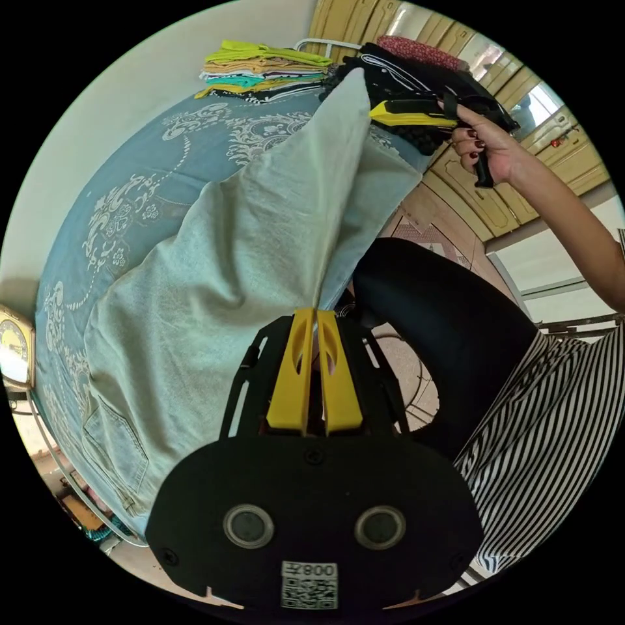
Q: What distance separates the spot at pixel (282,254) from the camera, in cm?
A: 48.6 centimetres.
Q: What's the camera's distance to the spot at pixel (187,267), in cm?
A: 43.8 centimetres.
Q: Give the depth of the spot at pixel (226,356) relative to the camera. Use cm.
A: 43.7 centimetres.
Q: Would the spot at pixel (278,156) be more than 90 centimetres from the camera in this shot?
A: No.
